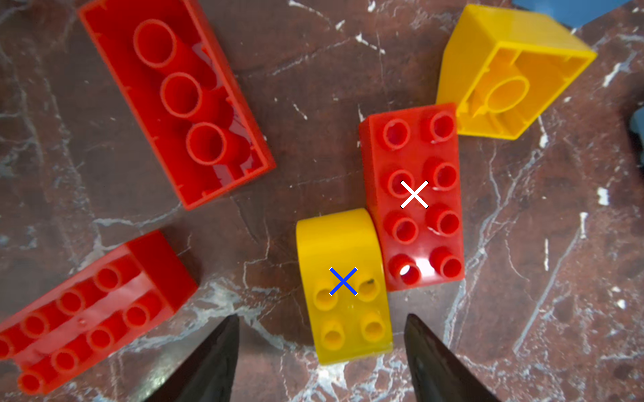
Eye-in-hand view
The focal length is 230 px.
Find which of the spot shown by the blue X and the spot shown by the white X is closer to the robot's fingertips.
the spot shown by the blue X
